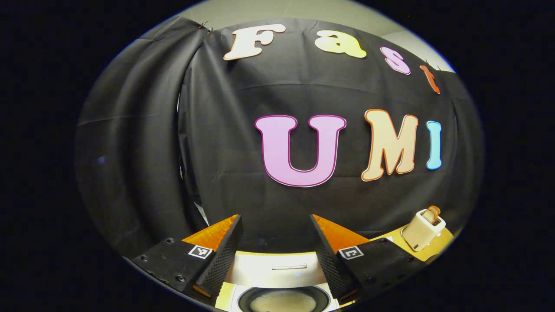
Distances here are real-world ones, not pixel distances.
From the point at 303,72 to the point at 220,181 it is fifty-two centimetres.
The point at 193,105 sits thirty-seven centimetres from the camera.
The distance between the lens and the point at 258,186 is forty-six centimetres.
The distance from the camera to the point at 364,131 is thirty-nine centimetres.
